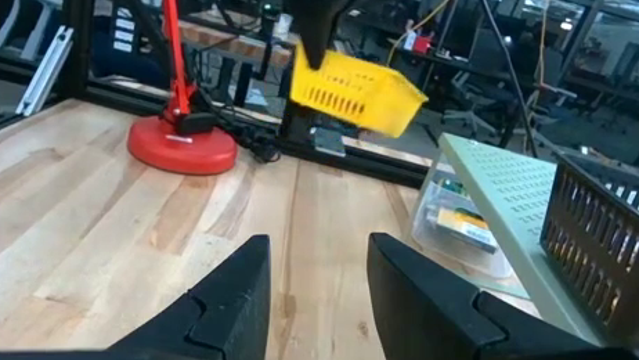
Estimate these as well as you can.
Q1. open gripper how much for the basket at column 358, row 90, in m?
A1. 0.059 m or so.

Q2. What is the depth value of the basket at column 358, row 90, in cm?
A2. Maybe 43.3 cm.

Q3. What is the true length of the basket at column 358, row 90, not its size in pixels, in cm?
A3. Around 13.0 cm, longest side.

